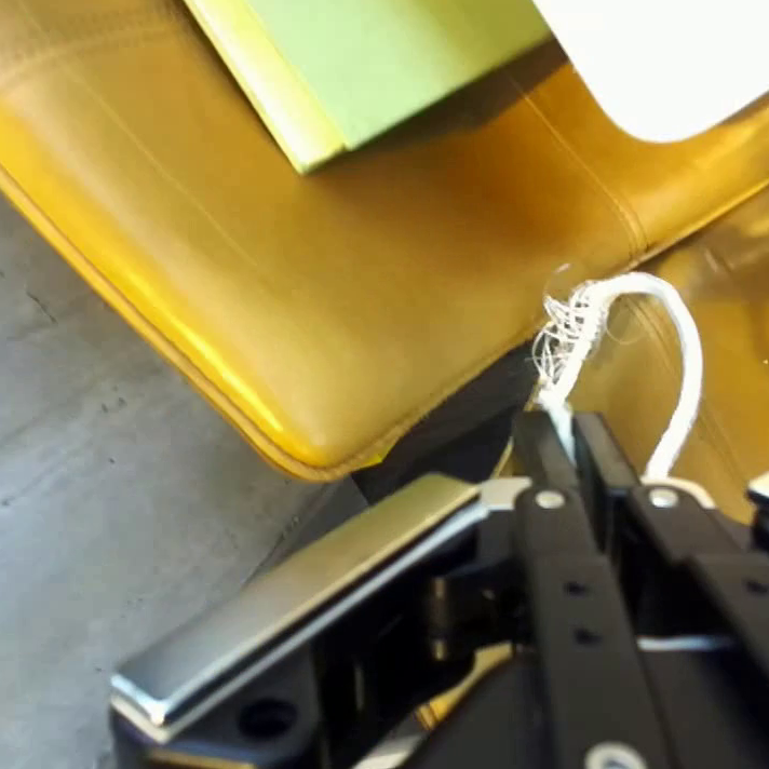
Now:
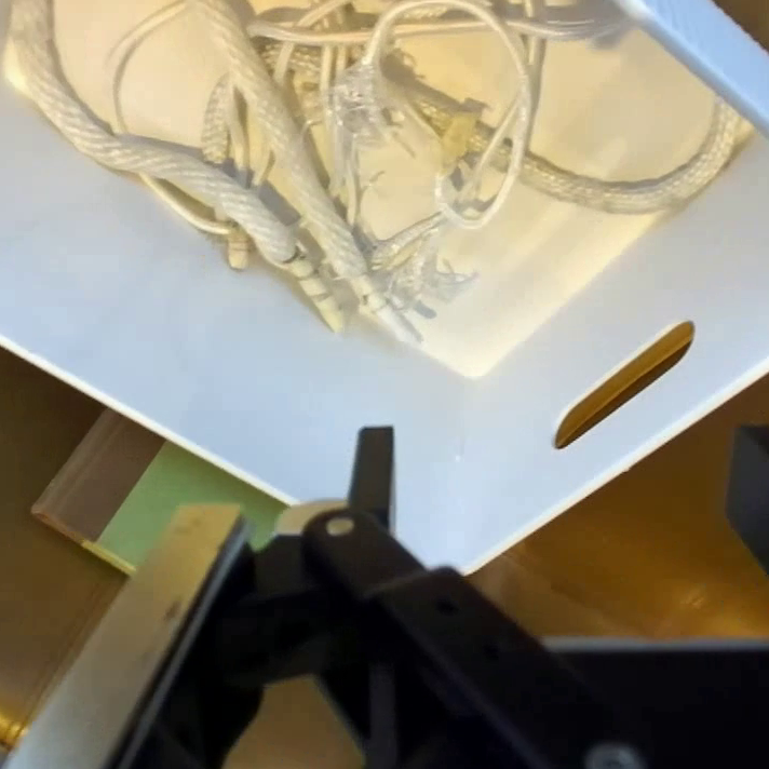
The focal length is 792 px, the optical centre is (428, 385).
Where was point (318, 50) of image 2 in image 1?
out of view
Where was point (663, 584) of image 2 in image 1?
out of view
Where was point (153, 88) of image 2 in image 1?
out of view
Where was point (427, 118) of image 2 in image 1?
out of view
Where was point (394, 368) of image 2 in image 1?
out of view
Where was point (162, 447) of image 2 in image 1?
out of view
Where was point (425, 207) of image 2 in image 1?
out of view
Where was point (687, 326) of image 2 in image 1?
out of view
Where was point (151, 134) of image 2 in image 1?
out of view
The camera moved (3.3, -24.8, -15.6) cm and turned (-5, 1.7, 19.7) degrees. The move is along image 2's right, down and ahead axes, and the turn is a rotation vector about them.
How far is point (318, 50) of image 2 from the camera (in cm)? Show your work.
In image 1: out of view, so can't triangulate
Depth by eye ≈ 41.5 cm
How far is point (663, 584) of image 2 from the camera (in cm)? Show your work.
In image 1: out of view, so can't triangulate
Depth by eye ≈ 64.4 cm
